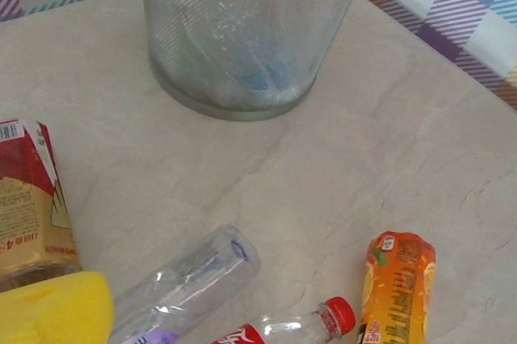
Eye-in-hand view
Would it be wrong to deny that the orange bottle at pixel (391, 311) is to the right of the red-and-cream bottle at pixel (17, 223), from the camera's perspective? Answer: yes
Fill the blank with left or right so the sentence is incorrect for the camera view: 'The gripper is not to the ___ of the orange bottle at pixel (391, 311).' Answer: left
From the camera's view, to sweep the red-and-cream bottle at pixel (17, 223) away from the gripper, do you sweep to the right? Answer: no
